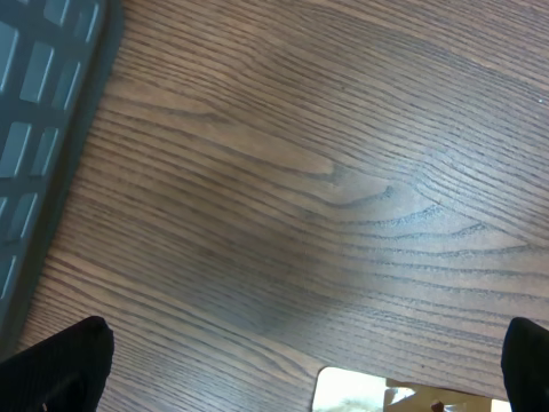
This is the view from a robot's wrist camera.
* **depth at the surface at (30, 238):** 9 inches
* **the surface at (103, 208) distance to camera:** 10 inches
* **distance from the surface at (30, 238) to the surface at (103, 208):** 2 inches
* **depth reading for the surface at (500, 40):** 9 inches
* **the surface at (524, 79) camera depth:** 8 inches
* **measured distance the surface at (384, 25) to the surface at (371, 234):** 5 inches
